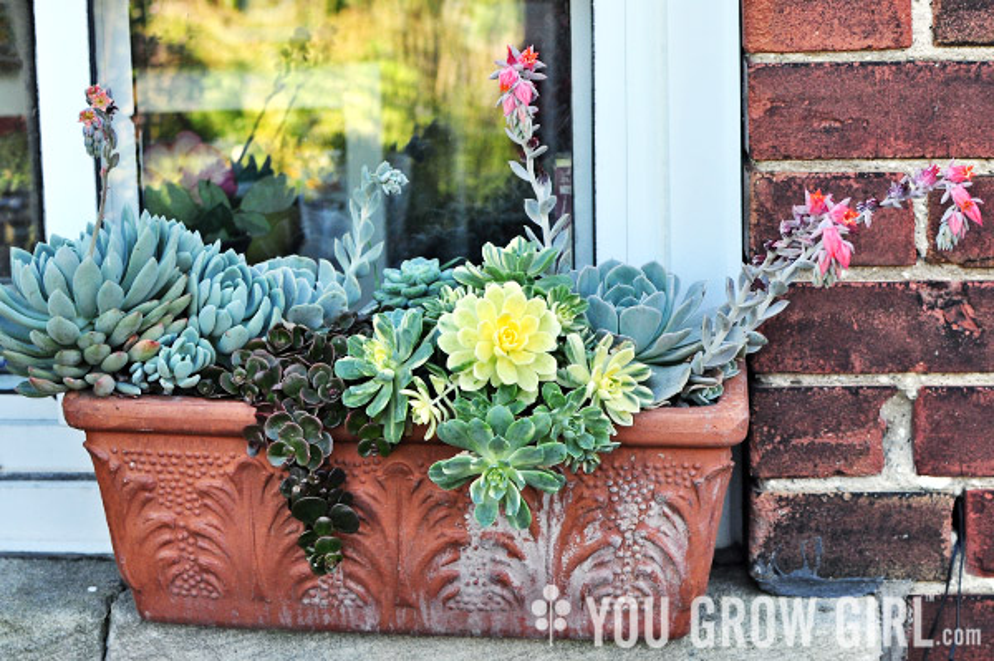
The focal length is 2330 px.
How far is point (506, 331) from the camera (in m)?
1.450
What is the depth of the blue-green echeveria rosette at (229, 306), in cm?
152.5
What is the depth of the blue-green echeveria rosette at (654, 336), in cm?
150.2
